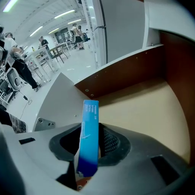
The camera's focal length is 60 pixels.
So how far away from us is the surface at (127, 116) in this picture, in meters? 0.148 m
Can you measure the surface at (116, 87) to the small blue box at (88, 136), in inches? 6.3 in
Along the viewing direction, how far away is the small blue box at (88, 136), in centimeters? 6.5 cm
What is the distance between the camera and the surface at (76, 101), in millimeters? 167 mm
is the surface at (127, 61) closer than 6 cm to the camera no
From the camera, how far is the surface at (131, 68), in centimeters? 12.5 cm
